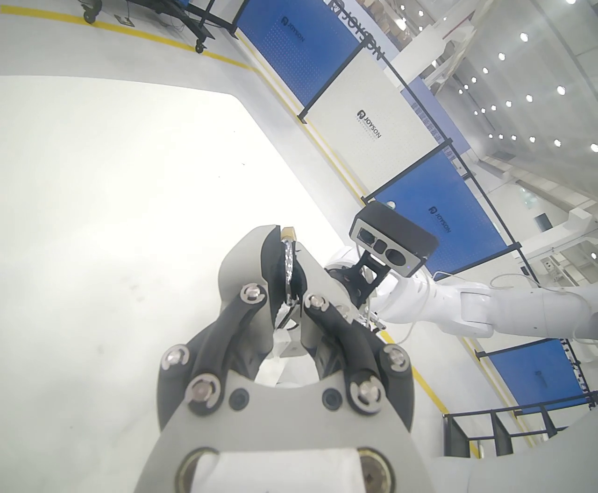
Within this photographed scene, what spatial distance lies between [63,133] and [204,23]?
3.448 m

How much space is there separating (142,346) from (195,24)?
2.818 m

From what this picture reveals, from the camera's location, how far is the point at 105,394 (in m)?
0.209

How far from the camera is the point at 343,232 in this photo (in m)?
2.266

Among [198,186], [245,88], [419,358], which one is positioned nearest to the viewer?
[198,186]

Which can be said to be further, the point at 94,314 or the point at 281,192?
the point at 281,192

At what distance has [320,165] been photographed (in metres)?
2.726

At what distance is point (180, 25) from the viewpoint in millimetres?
2103

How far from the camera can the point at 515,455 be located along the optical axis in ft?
0.924

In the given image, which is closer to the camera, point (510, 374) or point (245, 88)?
point (245, 88)

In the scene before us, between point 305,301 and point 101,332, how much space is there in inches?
10.20

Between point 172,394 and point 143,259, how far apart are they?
274 millimetres

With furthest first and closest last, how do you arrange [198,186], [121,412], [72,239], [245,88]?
[245,88] > [198,186] > [72,239] > [121,412]

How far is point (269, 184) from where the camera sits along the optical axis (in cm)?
58.4

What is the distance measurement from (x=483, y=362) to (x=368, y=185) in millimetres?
3166

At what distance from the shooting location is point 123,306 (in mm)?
253

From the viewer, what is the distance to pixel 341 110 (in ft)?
8.997

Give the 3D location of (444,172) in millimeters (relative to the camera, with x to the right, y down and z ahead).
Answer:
(1772, -844, 2492)

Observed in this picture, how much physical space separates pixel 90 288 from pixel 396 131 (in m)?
3.078

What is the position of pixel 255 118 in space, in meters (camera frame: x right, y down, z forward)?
(-0.342, -1.264, 2.187)

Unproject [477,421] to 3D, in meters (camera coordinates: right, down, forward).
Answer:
(1.942, 1.822, 2.120)

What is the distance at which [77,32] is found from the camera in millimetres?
1185

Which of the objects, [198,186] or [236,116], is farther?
[236,116]
